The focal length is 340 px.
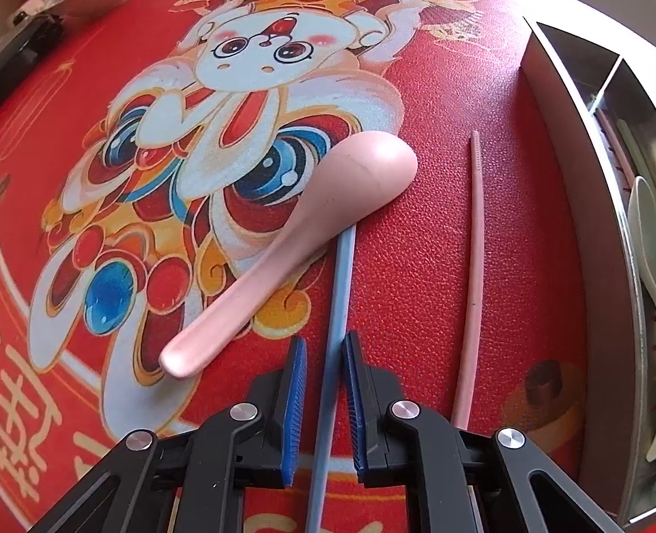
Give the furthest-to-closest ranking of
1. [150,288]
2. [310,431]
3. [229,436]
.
[150,288] > [310,431] > [229,436]

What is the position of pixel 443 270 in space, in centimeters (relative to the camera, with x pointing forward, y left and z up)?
(13.5, -4.8, -0.2)

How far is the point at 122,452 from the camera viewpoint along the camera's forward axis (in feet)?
0.188

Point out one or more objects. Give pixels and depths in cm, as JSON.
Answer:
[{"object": "worktop", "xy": [438, 95], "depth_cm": 17.2}, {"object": "pink chopstick", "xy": [474, 259], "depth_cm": 13.1}, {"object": "metal tray", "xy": [597, 121], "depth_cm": 16.1}, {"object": "pink spoon", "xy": [302, 253], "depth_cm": 13.6}, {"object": "blue chopstick", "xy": [338, 298], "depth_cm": 13.1}]

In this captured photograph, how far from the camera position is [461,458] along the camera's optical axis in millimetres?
64

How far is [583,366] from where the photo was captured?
0.373 feet

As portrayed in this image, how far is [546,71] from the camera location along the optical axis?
0.474 ft

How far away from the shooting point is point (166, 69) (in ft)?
0.672

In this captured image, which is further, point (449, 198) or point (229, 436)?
point (449, 198)

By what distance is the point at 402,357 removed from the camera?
0.124 metres

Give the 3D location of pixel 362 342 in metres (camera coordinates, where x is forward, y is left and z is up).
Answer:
(0.127, -0.013, -0.029)

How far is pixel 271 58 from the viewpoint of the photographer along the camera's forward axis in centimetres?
19.4

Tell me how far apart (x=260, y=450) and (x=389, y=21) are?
27.4 centimetres

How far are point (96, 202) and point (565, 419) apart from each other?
0.873ft

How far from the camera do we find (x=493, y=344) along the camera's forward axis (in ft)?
0.401

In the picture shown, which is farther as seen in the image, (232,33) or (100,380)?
(232,33)

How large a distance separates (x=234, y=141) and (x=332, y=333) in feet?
0.376

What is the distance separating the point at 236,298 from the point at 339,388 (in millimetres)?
53
